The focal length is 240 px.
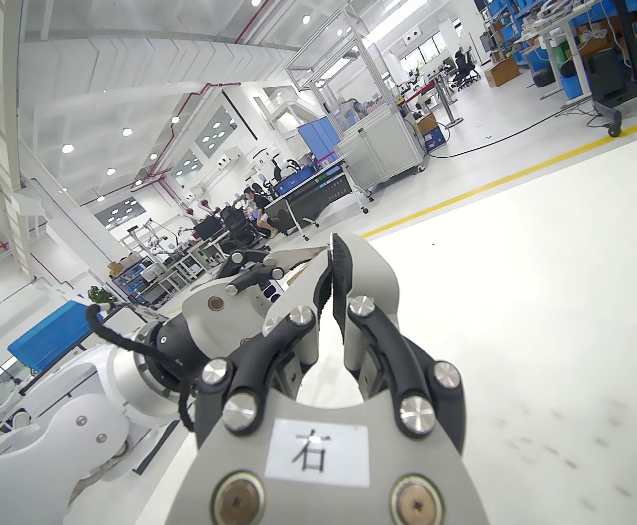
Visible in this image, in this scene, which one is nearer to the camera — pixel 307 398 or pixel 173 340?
pixel 173 340

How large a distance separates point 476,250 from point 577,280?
0.12m

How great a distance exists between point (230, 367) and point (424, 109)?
159.06 inches

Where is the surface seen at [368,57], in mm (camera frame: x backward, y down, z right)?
(-2562, -2100, 518)

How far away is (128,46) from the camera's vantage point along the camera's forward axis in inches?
105.02

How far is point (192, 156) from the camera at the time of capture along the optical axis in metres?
5.80

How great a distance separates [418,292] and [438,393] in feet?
0.99

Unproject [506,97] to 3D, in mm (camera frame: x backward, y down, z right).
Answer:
(-3111, -2060, 2531)

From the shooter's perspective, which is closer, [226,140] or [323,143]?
[323,143]

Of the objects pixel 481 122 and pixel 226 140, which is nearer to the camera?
pixel 481 122

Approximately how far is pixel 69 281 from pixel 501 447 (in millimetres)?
6403

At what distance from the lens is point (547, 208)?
0.32 meters

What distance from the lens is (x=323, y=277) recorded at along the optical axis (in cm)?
11.0

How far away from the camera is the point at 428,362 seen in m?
0.07

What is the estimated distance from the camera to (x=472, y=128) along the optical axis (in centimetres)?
295.6

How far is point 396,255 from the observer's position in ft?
1.49

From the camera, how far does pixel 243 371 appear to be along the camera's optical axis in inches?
2.60
